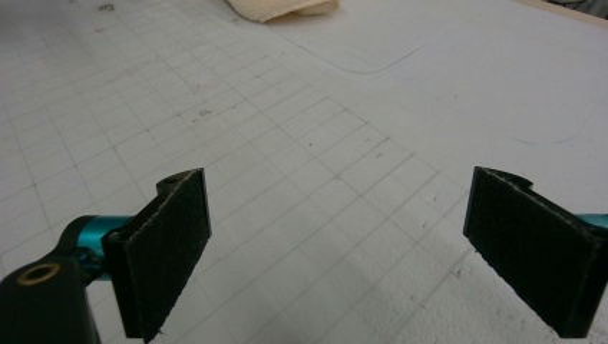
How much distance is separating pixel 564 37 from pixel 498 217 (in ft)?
0.988

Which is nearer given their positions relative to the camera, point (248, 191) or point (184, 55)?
point (248, 191)

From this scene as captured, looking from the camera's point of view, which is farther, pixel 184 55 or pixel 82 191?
pixel 184 55

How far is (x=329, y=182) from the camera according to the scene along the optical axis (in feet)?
0.603

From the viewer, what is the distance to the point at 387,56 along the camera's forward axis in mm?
268

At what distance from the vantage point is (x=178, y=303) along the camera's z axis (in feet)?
0.464

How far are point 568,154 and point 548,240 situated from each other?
17.0cm

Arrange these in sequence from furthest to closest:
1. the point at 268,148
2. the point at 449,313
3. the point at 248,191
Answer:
the point at 268,148
the point at 248,191
the point at 449,313

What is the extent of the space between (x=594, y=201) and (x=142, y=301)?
22.2 cm

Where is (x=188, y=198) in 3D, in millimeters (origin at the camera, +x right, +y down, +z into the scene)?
(-33, 8, 89)

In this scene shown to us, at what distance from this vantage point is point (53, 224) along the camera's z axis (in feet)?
0.559

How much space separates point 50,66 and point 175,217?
0.290 meters

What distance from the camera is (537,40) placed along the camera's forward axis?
0.917ft

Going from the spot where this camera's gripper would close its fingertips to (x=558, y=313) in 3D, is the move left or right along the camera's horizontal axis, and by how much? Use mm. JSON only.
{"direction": "right", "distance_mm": 47}

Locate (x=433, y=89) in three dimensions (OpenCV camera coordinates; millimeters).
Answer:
(100, -63, 238)

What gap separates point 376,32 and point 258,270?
249mm

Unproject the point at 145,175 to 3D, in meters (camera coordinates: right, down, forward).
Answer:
(-0.097, 0.002, 0.190)

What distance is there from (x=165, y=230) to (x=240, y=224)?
0.304 ft

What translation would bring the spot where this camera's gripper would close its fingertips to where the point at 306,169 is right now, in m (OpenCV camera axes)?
(-0.007, -0.008, 0.078)

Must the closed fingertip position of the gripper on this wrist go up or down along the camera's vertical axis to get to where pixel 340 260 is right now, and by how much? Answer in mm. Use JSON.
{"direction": "down", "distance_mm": 37}

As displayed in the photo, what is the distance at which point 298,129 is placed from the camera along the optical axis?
21.3cm

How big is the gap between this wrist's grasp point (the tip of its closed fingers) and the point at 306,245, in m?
0.056

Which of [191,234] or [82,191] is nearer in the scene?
[191,234]

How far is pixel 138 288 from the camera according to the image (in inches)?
2.49

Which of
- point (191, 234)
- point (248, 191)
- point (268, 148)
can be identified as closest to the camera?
point (191, 234)

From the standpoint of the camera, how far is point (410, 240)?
160 millimetres

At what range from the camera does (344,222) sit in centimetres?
16.7
